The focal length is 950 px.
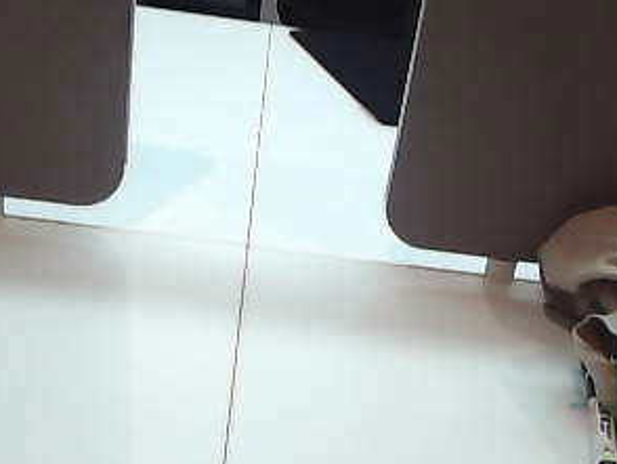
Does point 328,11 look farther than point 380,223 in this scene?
Yes

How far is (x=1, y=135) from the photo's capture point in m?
0.702

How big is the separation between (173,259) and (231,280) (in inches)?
2.03

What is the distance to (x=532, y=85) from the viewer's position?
0.685 m

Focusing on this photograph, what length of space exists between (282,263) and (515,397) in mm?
216

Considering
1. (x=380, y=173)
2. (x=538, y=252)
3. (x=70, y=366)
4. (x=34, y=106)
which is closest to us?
(x=70, y=366)

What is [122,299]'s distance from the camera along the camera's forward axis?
0.661 meters

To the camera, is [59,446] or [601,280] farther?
[601,280]

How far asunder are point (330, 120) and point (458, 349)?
1.549 ft

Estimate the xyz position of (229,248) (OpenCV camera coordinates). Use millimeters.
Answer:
(-62, 13, 754)

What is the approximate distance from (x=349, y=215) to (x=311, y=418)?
313mm

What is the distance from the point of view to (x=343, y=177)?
36.70 inches

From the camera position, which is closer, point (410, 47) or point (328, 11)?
point (410, 47)

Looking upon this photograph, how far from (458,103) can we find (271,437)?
28.9 cm

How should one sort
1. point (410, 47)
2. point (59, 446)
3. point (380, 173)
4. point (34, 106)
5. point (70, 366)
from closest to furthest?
point (59, 446)
point (70, 366)
point (34, 106)
point (380, 173)
point (410, 47)

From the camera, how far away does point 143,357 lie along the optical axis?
598 millimetres

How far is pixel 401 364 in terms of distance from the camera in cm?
63.8

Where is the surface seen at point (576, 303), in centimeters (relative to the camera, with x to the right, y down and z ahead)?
(19.8, 5.3, 70.6)

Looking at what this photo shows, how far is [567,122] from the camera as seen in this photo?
69.7 centimetres

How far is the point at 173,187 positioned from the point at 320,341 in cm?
26.5

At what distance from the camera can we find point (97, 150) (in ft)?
2.326

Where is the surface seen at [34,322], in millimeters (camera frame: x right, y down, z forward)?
(-178, 59, 617)

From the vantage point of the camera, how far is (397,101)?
117.0cm
